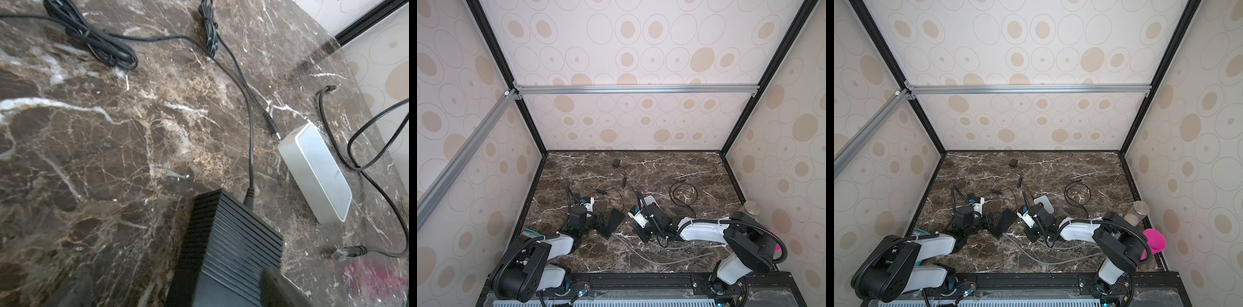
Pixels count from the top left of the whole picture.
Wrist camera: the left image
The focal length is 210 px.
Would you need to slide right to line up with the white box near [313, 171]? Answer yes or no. Yes
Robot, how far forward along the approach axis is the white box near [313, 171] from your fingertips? The white box near [313, 171]: 13.6 centimeters.
